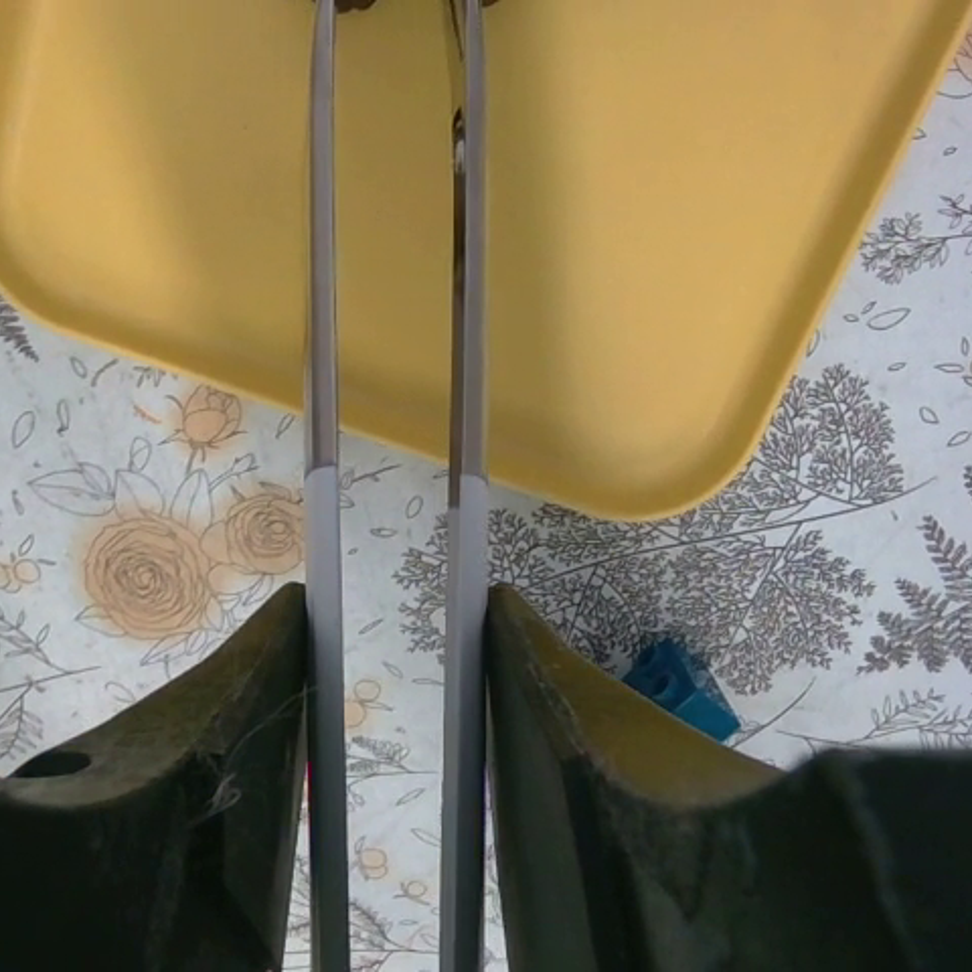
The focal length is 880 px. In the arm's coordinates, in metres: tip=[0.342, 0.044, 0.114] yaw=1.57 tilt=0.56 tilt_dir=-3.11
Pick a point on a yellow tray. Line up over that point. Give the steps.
Yellow tray: at (699, 120)
Spot straight below the gripper: (407, 453)
Error right in the picture ≈ 0.075 m
Error up in the picture ≈ 0.086 m
Picture right, in the arm's axes = (cos(yaw), sin(yaw)) = (cos(1.57), sin(1.57)) = (0.001, 1.000)
Picture up, in the arm's axes = (-sin(yaw), cos(yaw)) = (-1.000, 0.001)
Move = error right × picture right + error up × picture up = 0.075 × (0.001, 1.000) + 0.086 × (-1.000, 0.001) = (-0.086, 0.075) m
Goal = tip + move = (0.342, 0.044) + (-0.086, 0.075) = (0.256, 0.119) m
Length of the move = √((-0.086)² + 0.075²) = 0.114 m
Already lined up (within 0.02 m)? 0.114 ≥ 0.02, so no
